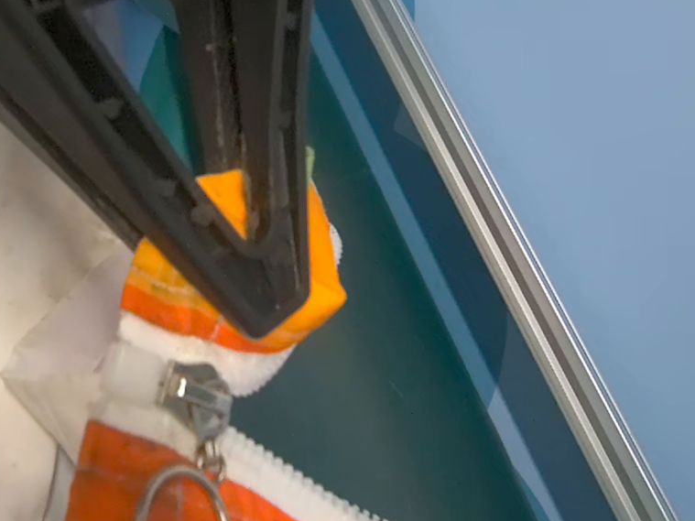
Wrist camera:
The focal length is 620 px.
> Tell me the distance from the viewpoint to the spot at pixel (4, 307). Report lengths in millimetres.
156 millimeters.
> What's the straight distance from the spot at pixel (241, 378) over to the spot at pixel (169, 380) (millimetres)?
14 millimeters.
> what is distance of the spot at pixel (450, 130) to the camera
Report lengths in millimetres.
527 millimeters.
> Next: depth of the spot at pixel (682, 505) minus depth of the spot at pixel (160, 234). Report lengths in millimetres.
423 millimeters.
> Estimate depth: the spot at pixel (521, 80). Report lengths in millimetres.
551 millimeters.
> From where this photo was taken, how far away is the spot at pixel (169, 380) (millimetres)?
109 millimeters.
